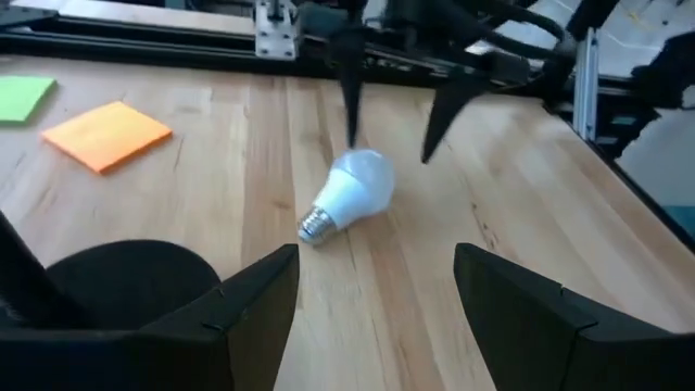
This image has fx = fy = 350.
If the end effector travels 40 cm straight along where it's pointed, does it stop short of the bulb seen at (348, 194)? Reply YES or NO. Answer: NO
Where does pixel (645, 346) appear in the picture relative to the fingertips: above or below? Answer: below
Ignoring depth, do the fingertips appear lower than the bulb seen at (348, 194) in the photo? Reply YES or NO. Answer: YES
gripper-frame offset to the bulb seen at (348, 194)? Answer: 0.5 in to the left, 1.4 in down, 6.4 in forward
